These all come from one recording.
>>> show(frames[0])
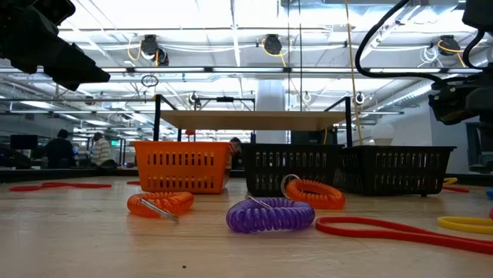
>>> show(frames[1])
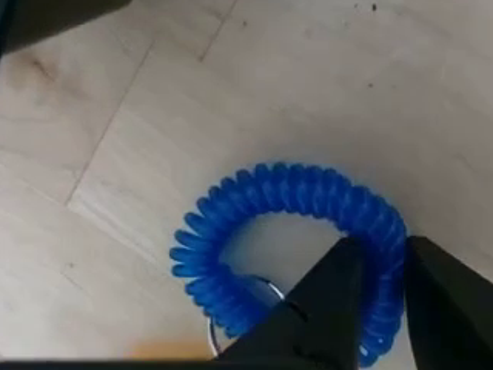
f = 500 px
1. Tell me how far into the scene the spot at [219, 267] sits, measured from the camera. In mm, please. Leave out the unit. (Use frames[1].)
113
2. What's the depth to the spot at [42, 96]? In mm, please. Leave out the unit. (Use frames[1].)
123
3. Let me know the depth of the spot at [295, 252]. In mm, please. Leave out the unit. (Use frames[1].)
115
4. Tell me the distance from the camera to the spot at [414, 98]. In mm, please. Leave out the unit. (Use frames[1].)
100
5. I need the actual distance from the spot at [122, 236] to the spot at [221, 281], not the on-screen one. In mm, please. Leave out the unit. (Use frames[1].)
31
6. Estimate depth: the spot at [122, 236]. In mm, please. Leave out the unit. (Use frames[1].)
128
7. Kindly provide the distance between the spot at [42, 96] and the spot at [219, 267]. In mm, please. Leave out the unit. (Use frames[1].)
57
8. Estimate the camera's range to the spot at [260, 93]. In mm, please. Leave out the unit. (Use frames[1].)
109
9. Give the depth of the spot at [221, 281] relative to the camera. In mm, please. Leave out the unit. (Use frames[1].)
111
